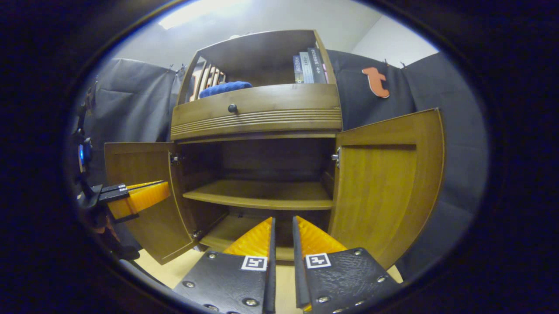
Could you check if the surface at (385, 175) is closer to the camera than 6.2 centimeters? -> no
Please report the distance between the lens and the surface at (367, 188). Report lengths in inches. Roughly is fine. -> Estimated at 7 inches.
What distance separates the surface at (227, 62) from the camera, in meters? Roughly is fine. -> It's roughly 0.60 meters from the lens.
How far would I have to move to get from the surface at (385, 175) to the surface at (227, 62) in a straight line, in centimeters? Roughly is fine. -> Roughly 96 centimeters.
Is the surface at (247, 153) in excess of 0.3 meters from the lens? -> yes
